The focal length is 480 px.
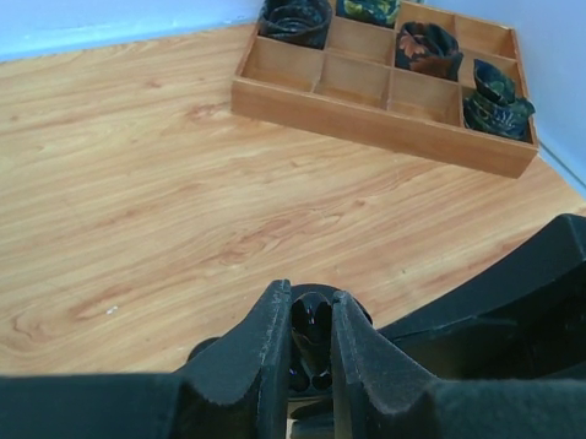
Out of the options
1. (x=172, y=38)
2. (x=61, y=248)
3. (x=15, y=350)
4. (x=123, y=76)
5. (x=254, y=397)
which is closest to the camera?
(x=254, y=397)

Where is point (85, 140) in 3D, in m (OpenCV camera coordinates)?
(-0.214, -0.081, 0.504)

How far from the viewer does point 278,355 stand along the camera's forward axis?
0.093m

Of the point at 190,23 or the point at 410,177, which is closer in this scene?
the point at 410,177

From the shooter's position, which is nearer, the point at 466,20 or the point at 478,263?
the point at 478,263

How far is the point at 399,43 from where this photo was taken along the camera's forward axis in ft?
1.921

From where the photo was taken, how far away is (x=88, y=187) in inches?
18.41

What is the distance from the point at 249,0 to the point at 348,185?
34.9cm

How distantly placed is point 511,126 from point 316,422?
46.2 cm

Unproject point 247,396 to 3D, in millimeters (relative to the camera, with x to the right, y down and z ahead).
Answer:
(-6, 25, 67)

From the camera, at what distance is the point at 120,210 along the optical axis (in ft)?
1.496

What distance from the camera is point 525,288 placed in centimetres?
15.6

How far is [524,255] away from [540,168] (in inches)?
18.72

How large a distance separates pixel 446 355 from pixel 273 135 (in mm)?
402

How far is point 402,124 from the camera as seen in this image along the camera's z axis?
526mm

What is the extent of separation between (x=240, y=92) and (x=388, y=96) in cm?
16.5

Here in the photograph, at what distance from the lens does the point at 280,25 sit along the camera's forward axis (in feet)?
1.900

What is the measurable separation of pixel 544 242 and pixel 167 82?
510 millimetres

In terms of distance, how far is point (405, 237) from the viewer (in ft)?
1.577

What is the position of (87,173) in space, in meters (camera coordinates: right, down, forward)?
(-0.201, -0.045, 0.478)

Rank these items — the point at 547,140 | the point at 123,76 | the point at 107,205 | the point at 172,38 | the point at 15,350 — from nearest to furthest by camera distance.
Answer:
1. the point at 15,350
2. the point at 107,205
3. the point at 123,76
4. the point at 172,38
5. the point at 547,140

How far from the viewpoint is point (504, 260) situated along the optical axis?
0.549 ft
